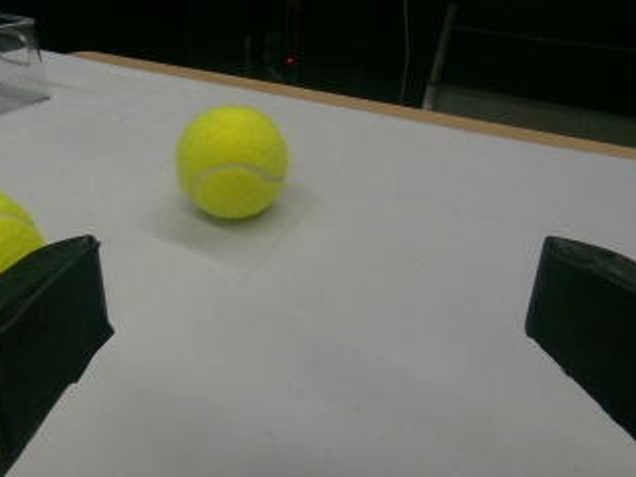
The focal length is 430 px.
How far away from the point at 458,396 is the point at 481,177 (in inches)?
8.19

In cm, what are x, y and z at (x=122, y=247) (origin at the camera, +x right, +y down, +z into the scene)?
(-11.0, 0.5, 23.3)

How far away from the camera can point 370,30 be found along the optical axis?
5.206 feet

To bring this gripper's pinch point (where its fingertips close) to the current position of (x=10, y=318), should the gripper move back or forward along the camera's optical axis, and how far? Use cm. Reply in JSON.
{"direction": "back", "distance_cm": 5.5}

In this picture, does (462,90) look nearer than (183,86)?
No

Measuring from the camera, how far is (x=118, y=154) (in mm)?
324

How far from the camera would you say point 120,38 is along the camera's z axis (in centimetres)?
128.9

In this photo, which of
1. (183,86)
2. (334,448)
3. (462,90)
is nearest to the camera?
(334,448)

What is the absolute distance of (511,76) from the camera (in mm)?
1449

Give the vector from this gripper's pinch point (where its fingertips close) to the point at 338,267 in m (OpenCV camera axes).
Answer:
(0.012, 0.007, 0.123)

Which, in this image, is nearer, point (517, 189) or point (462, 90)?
point (517, 189)

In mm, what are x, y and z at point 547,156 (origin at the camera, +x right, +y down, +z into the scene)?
(192, -70, 381)

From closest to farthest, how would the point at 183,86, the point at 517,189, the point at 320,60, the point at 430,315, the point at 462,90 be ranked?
the point at 430,315 → the point at 517,189 → the point at 183,86 → the point at 462,90 → the point at 320,60

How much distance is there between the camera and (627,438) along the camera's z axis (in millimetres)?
171

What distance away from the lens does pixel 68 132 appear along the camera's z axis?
0.350 m

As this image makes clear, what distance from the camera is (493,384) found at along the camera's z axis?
184mm

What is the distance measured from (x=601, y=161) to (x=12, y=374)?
0.429 metres

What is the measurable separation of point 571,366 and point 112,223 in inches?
9.47

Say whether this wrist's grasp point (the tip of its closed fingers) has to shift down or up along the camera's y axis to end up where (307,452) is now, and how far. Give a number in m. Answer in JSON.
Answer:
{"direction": "down", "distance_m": 0.067}

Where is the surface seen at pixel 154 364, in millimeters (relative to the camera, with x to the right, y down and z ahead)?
(-68, 52, 173)

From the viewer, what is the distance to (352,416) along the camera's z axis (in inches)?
6.49

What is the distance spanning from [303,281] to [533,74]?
1.483 metres

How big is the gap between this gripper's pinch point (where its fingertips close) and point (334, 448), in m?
0.078

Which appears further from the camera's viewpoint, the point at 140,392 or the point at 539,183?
the point at 539,183

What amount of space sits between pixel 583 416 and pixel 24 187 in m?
0.332

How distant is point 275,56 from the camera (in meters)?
1.852

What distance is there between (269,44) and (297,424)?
6.210 ft
